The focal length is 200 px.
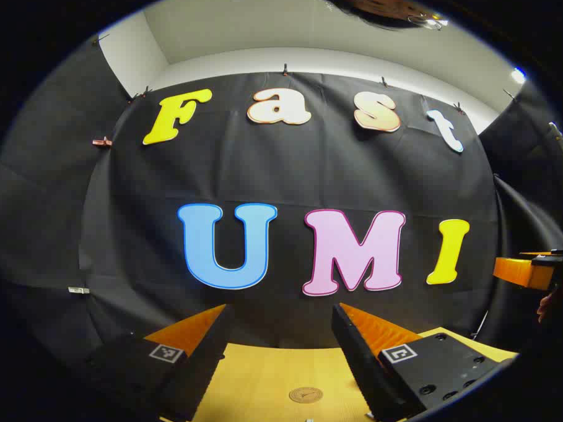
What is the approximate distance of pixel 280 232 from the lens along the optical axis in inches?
23.74

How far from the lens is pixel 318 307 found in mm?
585

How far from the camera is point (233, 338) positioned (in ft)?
2.04

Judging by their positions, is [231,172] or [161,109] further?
[161,109]

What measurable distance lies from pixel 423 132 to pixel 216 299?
112.7 centimetres

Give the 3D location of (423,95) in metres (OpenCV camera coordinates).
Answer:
(0.758, -0.724, 0.680)

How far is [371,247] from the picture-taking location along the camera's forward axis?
0.59 meters

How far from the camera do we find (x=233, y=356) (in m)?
0.55

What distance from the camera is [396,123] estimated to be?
0.65 metres

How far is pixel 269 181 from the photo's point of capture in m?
0.63

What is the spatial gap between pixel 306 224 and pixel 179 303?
57.5 cm

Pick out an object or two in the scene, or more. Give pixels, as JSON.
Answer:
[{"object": "pale yellow wooden tabletop", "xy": [272, 375]}, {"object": "small round brown coaster", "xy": [306, 395]}]

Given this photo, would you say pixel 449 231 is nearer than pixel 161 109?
Yes

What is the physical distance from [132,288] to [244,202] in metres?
0.61

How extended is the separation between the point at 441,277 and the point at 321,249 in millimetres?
543

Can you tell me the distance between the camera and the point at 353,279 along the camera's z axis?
1.899ft

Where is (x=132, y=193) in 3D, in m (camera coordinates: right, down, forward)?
(-0.594, -0.085, 0.625)
